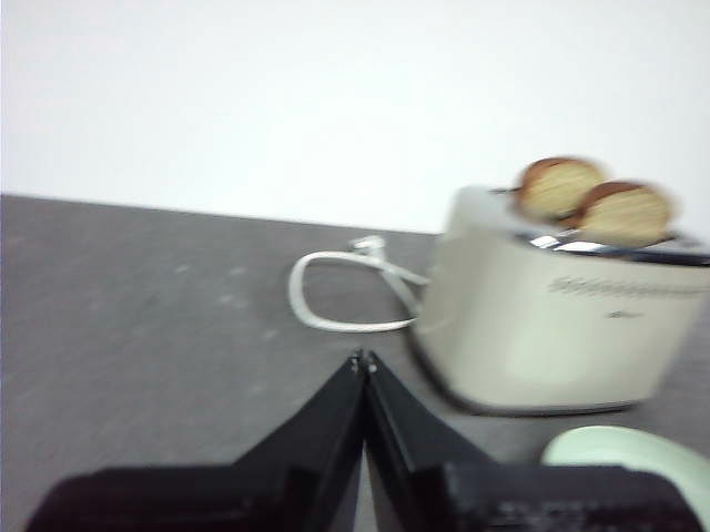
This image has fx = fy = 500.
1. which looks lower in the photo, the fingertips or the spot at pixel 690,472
the spot at pixel 690,472
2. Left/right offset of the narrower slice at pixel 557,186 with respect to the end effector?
right: 7.4 inches
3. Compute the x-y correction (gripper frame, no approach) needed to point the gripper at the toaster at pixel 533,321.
right: 5.5 inches and down: 4.6 inches
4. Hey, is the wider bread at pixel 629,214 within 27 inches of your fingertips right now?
yes
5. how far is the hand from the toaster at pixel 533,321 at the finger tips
about 12.4 inches
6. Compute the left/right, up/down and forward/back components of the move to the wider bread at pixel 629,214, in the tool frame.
right: 8.9 inches, down: 1.4 inches and forward: 11.9 inches
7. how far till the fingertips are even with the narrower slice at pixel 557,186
about 14.6 inches
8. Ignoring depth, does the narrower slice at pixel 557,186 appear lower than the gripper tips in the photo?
no
